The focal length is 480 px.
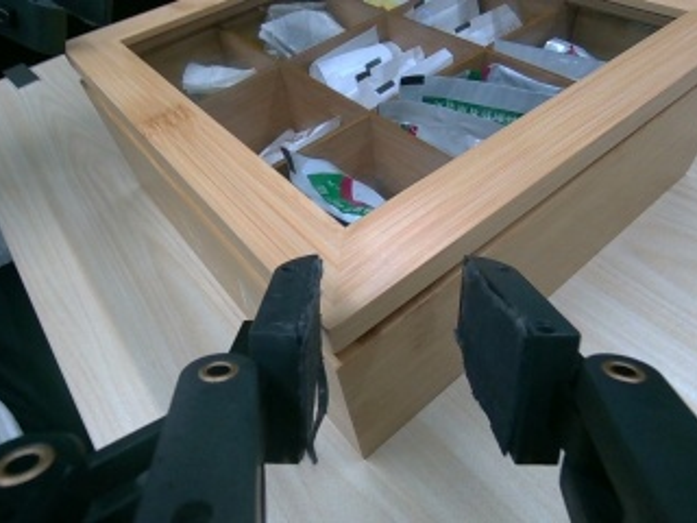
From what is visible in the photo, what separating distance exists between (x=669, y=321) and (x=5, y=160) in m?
0.43

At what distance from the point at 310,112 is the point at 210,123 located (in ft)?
0.23

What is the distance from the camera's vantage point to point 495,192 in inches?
5.27

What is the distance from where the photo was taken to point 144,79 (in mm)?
202

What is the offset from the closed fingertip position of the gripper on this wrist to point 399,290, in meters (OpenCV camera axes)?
(0.004, 0.001, 0.007)

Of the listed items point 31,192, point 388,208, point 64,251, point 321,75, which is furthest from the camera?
point 31,192

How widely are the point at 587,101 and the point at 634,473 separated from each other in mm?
143

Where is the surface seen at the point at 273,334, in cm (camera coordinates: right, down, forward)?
(-1.0, 1.0, 6.3)

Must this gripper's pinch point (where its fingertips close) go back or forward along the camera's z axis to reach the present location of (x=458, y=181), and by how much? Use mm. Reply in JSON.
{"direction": "forward", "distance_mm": 26}

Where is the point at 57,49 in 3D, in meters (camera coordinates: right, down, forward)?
(-0.139, -0.102, 0.225)

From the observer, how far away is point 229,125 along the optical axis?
0.23 metres

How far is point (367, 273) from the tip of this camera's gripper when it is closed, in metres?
0.008

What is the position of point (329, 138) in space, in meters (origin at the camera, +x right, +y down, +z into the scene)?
(-0.007, -0.049, 0.188)

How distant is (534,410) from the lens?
0.230ft

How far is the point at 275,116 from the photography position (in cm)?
24.6

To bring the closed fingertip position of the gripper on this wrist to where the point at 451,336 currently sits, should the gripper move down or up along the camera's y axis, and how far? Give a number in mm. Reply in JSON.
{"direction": "down", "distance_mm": 20}

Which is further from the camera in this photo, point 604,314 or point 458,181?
point 604,314

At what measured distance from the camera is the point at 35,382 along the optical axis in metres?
0.28

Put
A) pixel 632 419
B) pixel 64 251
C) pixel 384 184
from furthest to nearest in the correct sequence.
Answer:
pixel 64 251 > pixel 384 184 > pixel 632 419

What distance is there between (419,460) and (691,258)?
161mm

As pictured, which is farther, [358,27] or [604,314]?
[358,27]

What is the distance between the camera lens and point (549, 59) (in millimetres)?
206

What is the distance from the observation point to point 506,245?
14.8cm

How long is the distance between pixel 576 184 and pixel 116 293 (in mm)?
223

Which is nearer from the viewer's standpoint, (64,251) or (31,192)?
(64,251)

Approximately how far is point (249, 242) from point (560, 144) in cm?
9.9

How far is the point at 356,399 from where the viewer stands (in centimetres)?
14.1
